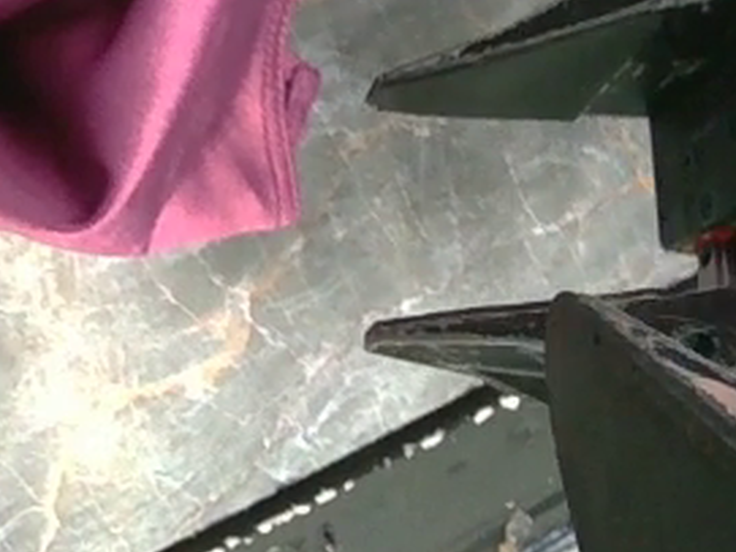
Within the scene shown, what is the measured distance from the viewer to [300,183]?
1.079ft

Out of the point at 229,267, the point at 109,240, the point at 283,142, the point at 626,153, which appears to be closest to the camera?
the point at 109,240

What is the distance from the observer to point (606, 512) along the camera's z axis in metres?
0.131

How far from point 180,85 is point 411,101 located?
0.370ft

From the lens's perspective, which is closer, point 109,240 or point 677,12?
point 109,240

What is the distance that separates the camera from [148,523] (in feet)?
1.077

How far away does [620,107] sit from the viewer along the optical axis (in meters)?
0.315

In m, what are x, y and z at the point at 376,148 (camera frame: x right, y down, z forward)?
(0.001, -0.037, 0.343)

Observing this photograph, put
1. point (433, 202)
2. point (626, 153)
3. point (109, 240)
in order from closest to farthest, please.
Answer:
point (109, 240) → point (433, 202) → point (626, 153)

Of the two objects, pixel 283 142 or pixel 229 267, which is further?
pixel 229 267

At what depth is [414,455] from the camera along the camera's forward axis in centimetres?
37.9

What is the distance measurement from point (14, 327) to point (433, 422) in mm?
148

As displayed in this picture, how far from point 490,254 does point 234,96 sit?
136mm

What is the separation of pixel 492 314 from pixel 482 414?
12.6 centimetres

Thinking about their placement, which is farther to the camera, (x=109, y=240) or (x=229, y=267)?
(x=229, y=267)

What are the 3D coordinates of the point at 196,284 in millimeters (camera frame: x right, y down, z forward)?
(-47, 2, 319)

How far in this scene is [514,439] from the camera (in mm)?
403

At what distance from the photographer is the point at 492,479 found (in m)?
0.402

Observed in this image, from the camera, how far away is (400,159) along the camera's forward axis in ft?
1.146

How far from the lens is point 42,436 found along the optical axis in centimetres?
30.3

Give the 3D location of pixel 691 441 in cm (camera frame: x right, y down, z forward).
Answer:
(2.8, 1.4, 10.8)

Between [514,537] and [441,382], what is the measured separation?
68mm
